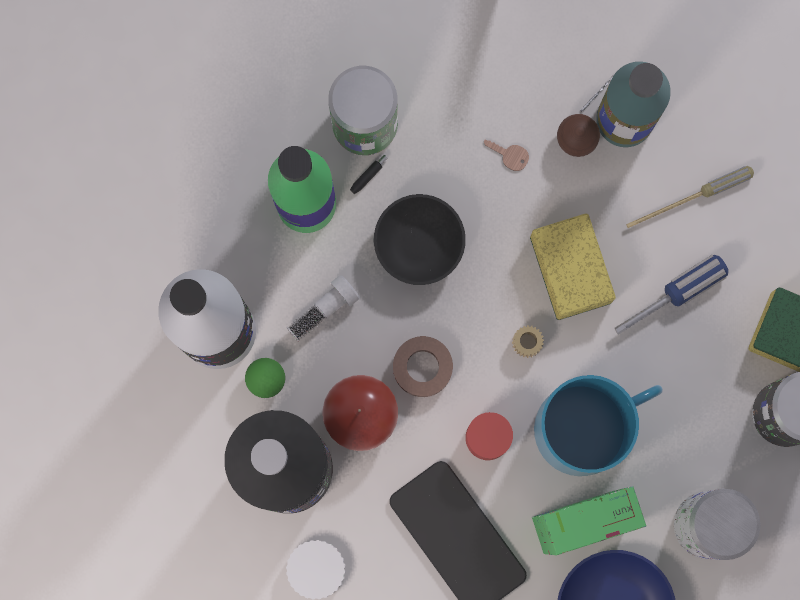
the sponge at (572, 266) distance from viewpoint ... 7 ft
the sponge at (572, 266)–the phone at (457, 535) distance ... 1 ft
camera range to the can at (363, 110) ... 7 ft
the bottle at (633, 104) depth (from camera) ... 6 ft
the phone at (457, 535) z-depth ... 7 ft
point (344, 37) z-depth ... 7 ft
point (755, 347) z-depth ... 7 ft
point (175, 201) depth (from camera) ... 7 ft
